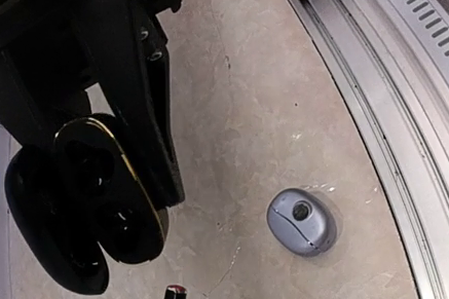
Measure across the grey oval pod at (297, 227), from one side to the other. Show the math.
Real span ~ 4.6 cm
Edges: (282, 243), (322, 203)
Apparent span = sqrt((322 - 282)**2 + (243 - 203)**2) = 57 px
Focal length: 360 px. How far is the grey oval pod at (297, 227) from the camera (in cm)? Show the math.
Distance = focal length * real span / apparent span = 360 * 4.6 / 57 = 29.1 cm
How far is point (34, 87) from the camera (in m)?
0.121
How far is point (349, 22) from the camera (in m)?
0.306
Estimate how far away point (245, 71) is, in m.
0.385
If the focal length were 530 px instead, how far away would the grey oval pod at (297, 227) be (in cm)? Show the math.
Distance = focal length * real span / apparent span = 530 * 4.6 / 57 = 42.8 cm
